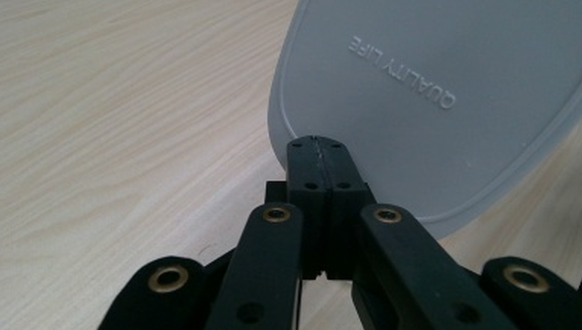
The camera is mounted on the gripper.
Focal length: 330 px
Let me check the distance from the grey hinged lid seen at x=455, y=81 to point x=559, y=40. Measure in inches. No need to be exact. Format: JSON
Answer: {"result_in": 1}
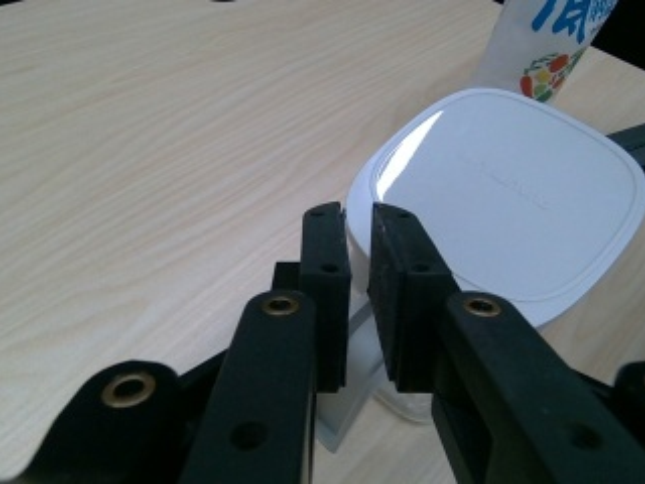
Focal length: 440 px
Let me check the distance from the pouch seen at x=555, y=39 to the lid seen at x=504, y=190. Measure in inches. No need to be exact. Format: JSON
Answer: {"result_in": 8}
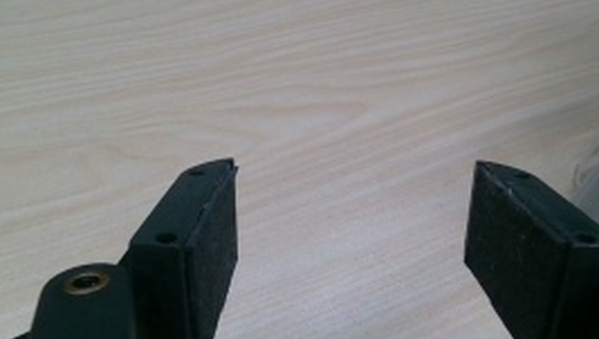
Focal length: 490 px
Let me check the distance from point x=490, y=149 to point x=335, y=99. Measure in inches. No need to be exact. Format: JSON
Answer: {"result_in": 3}
